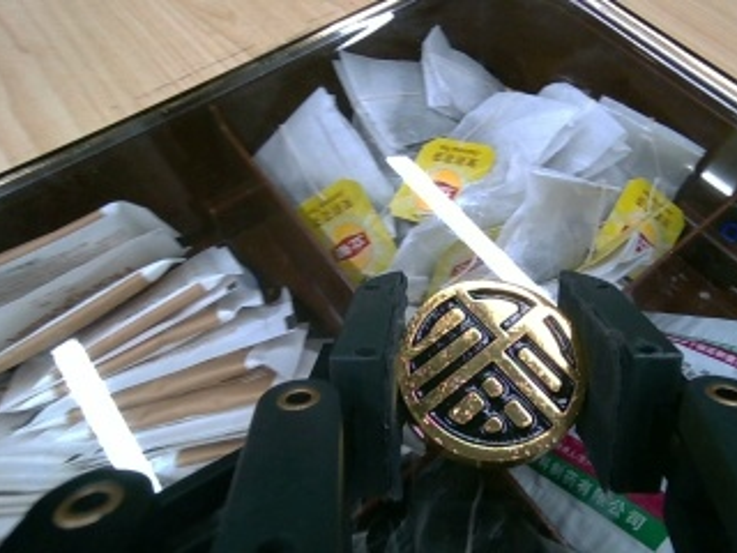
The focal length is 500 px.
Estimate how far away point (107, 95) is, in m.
0.237
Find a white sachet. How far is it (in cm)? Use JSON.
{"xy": [461, 86], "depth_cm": 18.6}
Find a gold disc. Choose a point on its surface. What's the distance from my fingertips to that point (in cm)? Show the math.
Where the fingertips would meet: pixel (478, 305), depth ≈ 11.2 cm
Gold disc: pixel (489, 374), depth ≈ 8.0 cm
Forward = object depth − fingertip depth = 8.0 − 11.2 = -3.2 cm
Right of the fingertips ≈ -0.1 cm
Down from the fingertips ≈ 0.9 cm
Straight-line distance = √(forward² + right² + down²) = √((-3.2)² + (-0.1)² + 0.9²) = 3.3 cm
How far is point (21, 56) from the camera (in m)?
0.249
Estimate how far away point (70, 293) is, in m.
0.137
